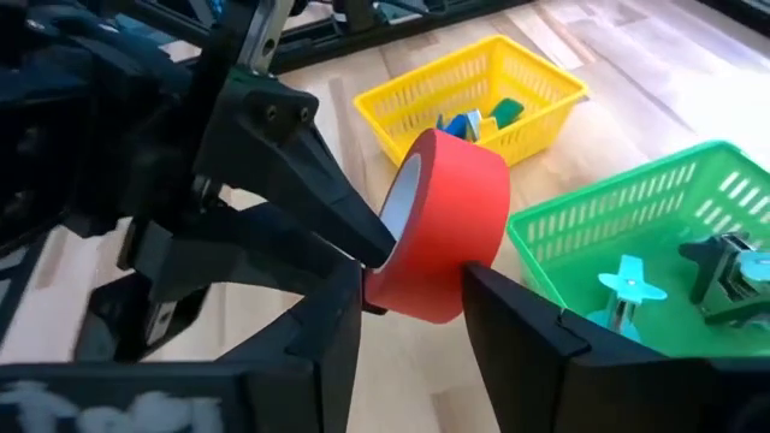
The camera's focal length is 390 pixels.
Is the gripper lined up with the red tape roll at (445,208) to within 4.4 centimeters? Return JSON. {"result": true}
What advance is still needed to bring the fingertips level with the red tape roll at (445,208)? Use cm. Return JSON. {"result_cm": 0.7}
